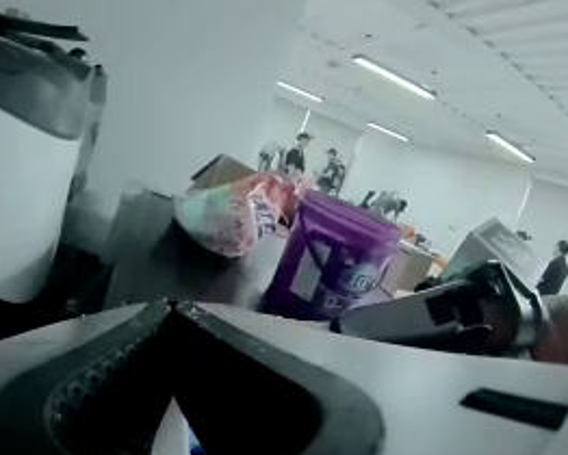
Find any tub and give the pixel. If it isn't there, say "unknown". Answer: (341, 254)
